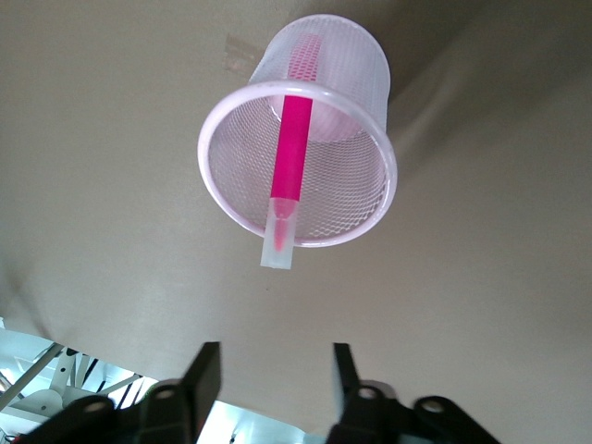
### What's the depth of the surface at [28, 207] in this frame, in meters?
0.363 meters from the camera.

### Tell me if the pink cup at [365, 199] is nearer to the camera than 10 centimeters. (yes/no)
No.

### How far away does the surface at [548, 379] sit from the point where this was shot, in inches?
16.9 inches from the camera.

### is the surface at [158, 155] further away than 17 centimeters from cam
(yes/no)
Yes.

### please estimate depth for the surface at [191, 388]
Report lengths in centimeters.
It's roughly 12.0 centimeters from the lens.

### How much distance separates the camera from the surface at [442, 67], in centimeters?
The camera is 19.9 centimeters from the surface at [442, 67].

